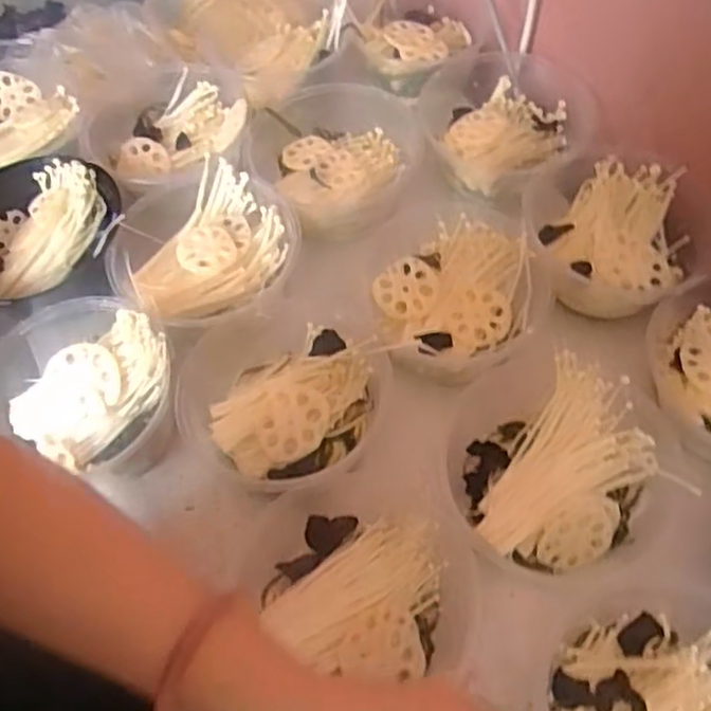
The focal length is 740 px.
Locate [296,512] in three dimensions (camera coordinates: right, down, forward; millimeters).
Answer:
(-45, 120, 559)

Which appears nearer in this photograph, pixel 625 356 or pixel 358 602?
pixel 358 602

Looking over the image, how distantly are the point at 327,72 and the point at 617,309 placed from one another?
0.371 metres

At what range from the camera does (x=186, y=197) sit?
0.725 meters

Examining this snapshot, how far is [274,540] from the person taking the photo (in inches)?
22.20

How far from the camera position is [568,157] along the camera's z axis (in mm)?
671

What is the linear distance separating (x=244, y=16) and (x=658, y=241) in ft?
2.023

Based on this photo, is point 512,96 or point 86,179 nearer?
point 86,179

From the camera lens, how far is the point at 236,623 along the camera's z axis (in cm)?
34.4

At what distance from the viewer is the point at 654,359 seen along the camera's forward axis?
61.3 centimetres

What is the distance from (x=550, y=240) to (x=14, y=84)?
599 mm

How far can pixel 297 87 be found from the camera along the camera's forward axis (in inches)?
29.36

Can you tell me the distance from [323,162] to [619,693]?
51.7 cm

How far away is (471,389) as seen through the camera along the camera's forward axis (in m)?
0.591

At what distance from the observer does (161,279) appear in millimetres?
653

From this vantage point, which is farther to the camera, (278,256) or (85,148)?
(85,148)

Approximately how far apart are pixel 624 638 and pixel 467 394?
20.8 cm

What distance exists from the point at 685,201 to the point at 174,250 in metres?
0.462

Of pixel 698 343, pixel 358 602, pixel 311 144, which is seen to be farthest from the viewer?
pixel 311 144

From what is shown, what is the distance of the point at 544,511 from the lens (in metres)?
0.522

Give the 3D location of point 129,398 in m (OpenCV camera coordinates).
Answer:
(-0.182, 0.035, 0.592)

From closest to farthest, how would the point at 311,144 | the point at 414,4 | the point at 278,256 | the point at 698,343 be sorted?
the point at 698,343 → the point at 278,256 → the point at 311,144 → the point at 414,4

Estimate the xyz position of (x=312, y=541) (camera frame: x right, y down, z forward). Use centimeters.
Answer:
(-3.1, 13.6, 53.8)
